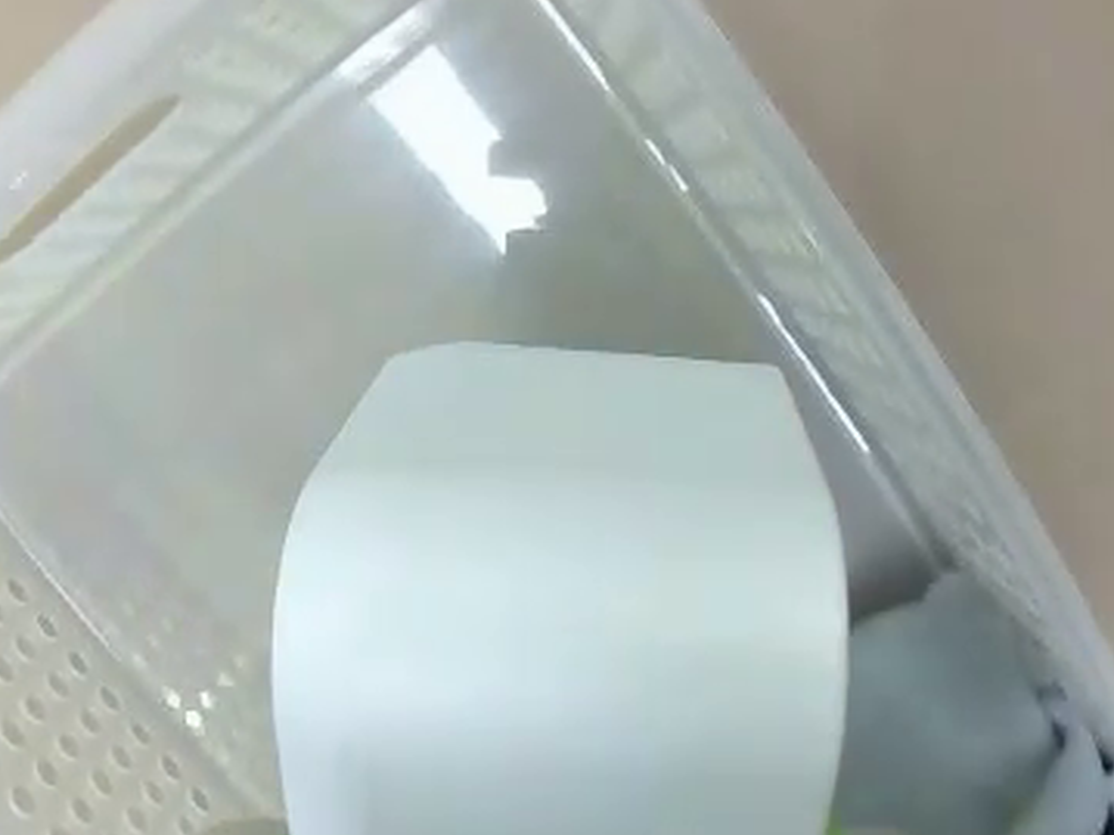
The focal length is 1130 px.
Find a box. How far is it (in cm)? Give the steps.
Pixel: (553, 665)
Edges: (273, 714), (839, 752)
Size in the image = sqrt((839 - 273)^2 + (752 - 714)^2) = 567 px
True size ≈ 4.4 cm
Depth = focal length * true size / size in the image = 1130 * 4.4 / 567 = 8.8 cm
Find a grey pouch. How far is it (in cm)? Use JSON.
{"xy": [966, 712], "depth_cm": 21.6}
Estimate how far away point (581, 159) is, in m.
0.242
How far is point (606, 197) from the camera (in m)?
0.243
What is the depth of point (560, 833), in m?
0.083
